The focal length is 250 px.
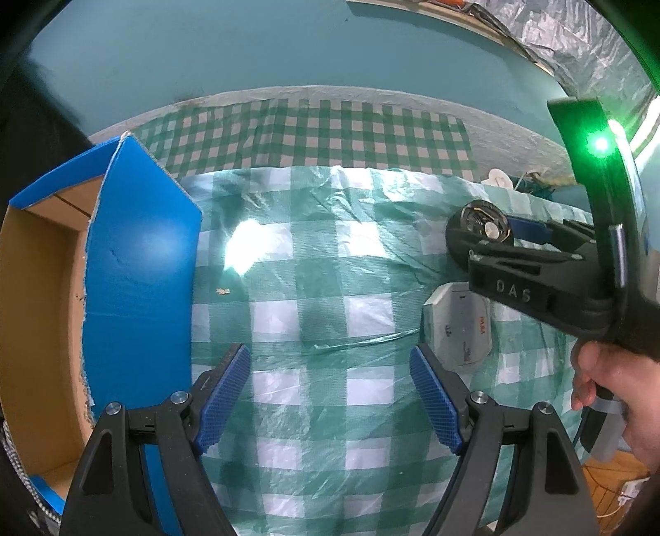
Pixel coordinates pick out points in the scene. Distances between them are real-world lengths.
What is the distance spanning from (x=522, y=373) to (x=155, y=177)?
0.326m

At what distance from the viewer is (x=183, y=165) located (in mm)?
580

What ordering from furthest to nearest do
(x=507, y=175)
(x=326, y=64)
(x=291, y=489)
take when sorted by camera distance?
(x=507, y=175) → (x=326, y=64) → (x=291, y=489)

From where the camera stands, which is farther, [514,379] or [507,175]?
[507,175]

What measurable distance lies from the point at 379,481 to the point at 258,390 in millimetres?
127

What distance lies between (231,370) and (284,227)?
122 millimetres

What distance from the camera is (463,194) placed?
20.0 centimetres

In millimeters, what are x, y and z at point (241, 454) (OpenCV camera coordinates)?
(-69, 141, 157)

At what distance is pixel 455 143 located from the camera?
1.916 ft

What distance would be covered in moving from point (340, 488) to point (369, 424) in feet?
0.219

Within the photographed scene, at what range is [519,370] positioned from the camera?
174 mm

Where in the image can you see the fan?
[479,235]

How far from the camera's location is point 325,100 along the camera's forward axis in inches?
22.89

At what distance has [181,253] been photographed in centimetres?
15.8

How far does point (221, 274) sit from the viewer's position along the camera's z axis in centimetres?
18.2

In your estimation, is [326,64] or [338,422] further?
[326,64]

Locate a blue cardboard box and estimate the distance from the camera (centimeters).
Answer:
(136,280), 10.6 centimeters

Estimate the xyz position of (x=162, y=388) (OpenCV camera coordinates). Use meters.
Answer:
(-0.102, 0.068, 0.121)

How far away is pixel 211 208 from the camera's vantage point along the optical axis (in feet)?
0.626
